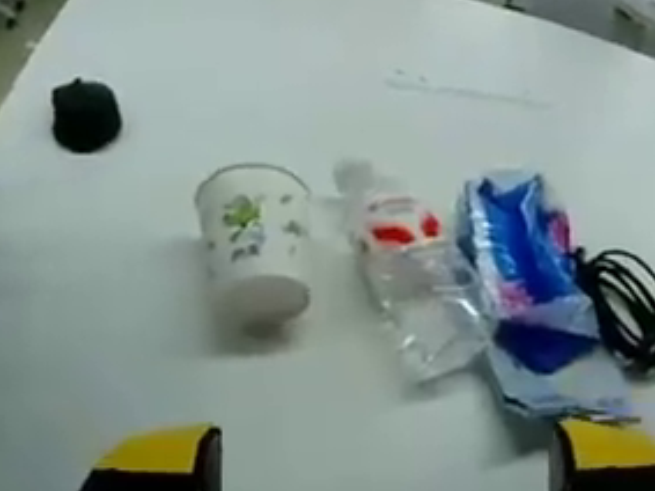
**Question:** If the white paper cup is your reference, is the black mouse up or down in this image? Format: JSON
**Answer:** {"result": "up"}

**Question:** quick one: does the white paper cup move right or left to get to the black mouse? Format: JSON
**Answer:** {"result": "left"}

